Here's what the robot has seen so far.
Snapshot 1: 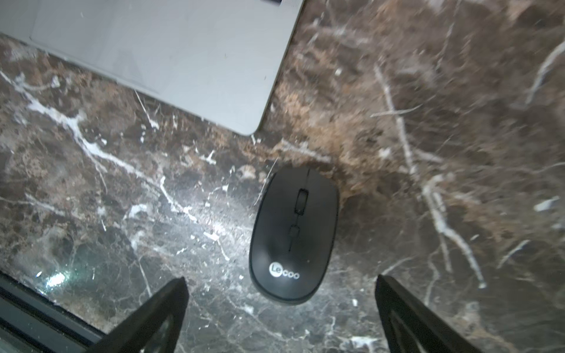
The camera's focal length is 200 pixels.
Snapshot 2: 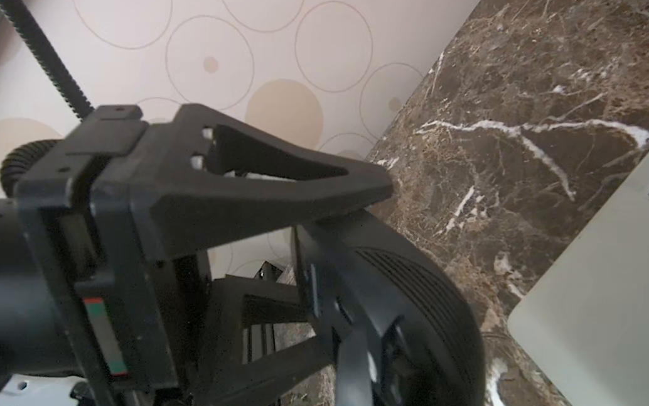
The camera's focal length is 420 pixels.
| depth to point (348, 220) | 13.5 cm. |
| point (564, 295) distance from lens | 20.3 cm. |
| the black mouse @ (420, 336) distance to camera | 10.2 cm. |
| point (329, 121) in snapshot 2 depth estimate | 58.3 cm. |
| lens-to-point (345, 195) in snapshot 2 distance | 13.4 cm. |
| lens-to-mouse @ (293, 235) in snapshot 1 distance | 13.7 cm. |
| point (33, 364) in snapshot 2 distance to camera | 13.4 cm. |
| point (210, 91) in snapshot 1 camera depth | 15.6 cm. |
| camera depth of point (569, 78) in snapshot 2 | 29.5 cm. |
